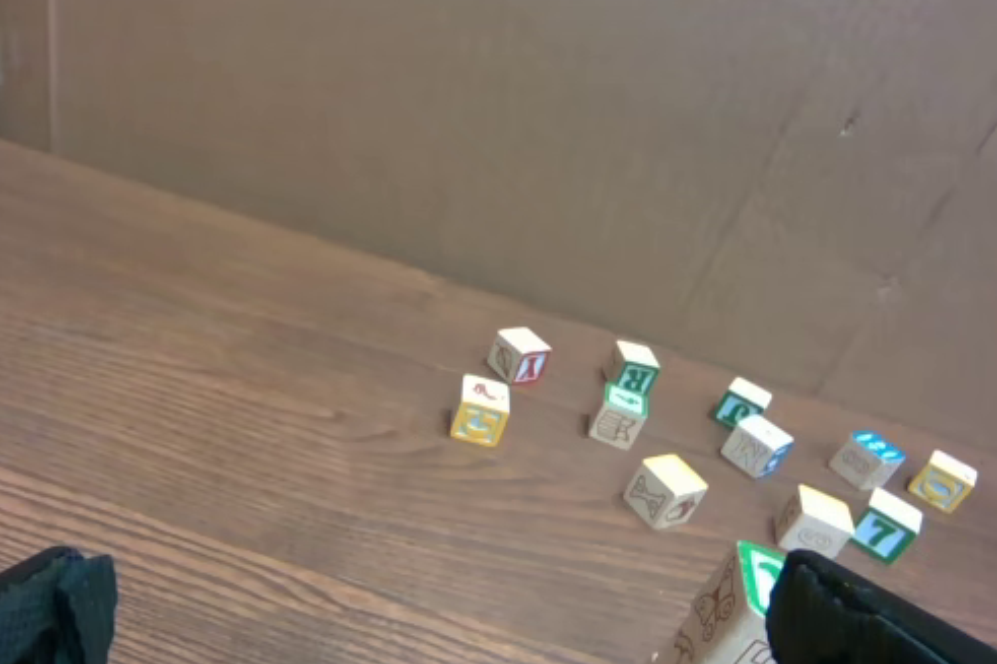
Approaching the yellow cube seen at column 945, row 482 to sweep it over to the picture cube seen at column 665, row 494: come at it from the left or right, in camera terms? -> Right
Does nudging the picture cube seen at column 665, row 494 on its right side, as the camera sees it, move it closer or farther, relative to the yellow cube seen at column 945, row 482? -> Farther
